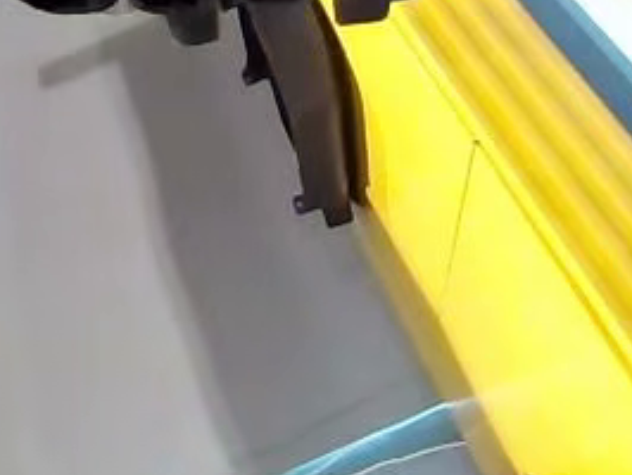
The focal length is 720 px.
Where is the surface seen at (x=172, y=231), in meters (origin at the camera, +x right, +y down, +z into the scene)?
(-0.152, -0.002, 0.756)

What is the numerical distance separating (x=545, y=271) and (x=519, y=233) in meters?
0.018

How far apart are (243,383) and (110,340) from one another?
0.465ft

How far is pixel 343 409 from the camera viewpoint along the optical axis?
2.267 ft

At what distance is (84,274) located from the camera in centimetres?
74.6

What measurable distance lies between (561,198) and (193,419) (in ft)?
1.671

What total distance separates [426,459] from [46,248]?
42.7 centimetres

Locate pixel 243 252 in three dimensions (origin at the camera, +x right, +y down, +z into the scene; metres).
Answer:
(-0.075, 0.019, 0.745)

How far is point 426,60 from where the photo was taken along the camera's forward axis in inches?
11.72

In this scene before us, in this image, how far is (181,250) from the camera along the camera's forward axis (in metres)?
0.750

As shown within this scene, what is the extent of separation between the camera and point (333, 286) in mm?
728

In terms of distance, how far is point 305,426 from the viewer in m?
0.688

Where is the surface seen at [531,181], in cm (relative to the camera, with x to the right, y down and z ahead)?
(7.3, -2.0, 27.1)

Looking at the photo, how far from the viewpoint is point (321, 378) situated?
701mm

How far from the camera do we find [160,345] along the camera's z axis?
0.717 m

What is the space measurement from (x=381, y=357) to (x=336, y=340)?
0.042 m

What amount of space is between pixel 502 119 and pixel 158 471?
0.527 m

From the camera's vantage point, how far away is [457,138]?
310 mm
